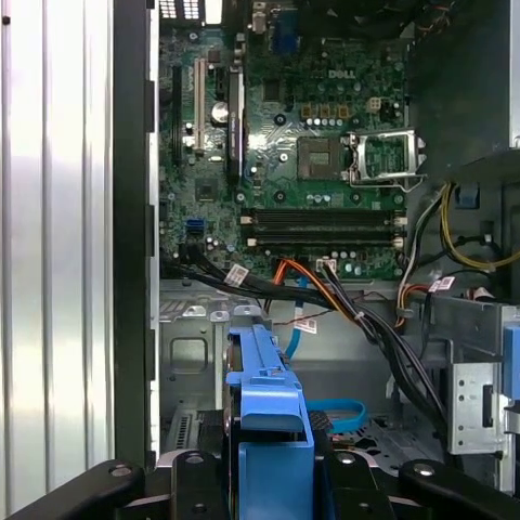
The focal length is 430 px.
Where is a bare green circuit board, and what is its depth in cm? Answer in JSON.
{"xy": [310, 94], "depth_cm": 41.8}
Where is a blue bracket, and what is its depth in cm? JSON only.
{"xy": [276, 470], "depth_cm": 11.9}
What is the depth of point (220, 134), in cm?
41.2
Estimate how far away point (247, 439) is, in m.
0.123
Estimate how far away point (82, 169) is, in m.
0.430
